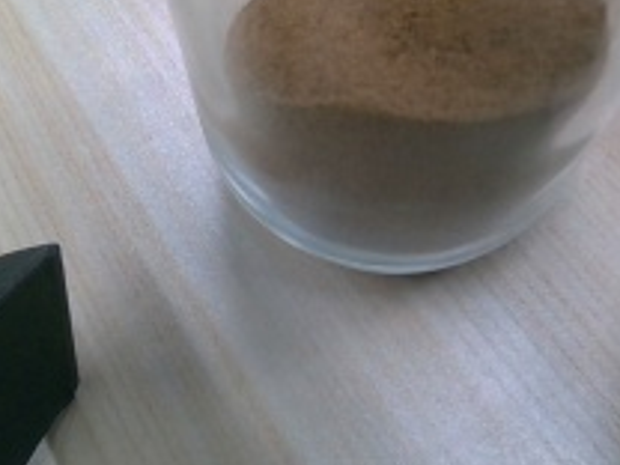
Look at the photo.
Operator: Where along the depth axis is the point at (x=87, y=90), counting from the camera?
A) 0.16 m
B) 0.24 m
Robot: A
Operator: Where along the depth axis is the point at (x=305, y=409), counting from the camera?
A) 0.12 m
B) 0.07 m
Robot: A
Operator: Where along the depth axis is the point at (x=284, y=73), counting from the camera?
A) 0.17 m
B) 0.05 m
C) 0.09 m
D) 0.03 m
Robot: C
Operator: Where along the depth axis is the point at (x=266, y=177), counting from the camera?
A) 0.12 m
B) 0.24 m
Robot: A
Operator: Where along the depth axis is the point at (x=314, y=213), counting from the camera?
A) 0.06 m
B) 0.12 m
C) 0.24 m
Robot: B
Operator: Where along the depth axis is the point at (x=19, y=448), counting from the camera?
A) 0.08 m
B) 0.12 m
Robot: A
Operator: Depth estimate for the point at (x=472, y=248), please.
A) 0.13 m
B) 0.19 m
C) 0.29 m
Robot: A
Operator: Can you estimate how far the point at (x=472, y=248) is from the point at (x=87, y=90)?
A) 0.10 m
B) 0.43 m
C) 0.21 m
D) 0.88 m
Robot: A
